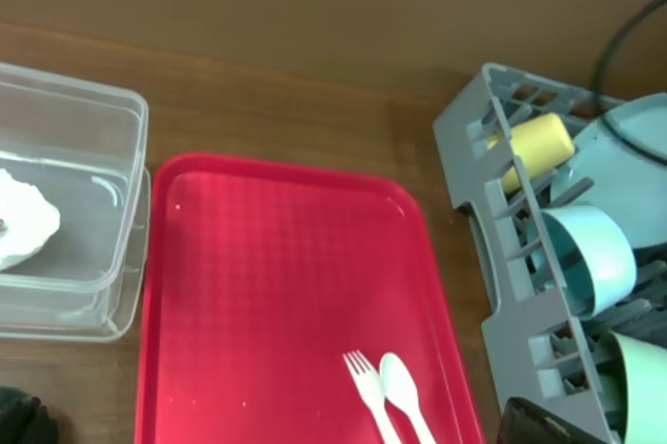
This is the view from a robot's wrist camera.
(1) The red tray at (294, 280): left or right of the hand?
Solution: right
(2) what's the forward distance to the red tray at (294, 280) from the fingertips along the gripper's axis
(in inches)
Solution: 12.9 inches
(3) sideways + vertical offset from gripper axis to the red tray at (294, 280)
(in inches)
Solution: 0.7 inches right, 5.8 inches down
